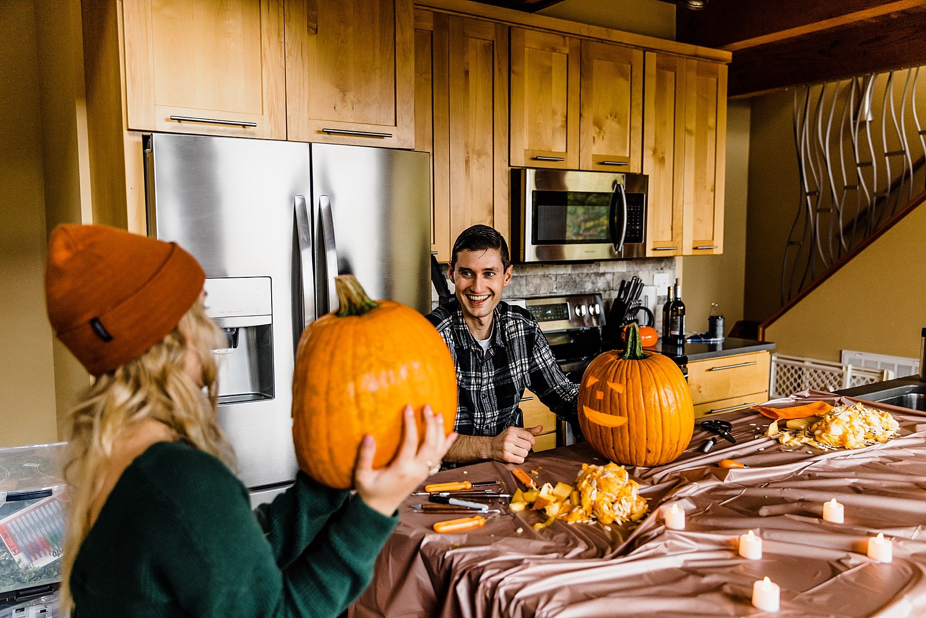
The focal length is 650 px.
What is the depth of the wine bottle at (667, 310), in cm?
411.3
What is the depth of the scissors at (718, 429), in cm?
188.3
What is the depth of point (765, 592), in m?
0.986
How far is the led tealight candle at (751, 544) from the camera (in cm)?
115.7
